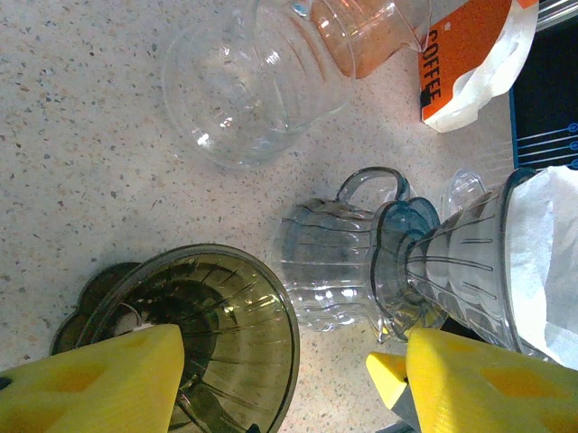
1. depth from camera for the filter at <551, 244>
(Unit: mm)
Depth: 141 mm.
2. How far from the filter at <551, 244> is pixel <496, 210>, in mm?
About 27 mm.
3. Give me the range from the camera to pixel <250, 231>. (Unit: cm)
Maybe 27.2 cm.
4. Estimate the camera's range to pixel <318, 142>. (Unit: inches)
Estimated at 13.1 in.
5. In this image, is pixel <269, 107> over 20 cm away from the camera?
yes
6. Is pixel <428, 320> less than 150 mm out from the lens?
no
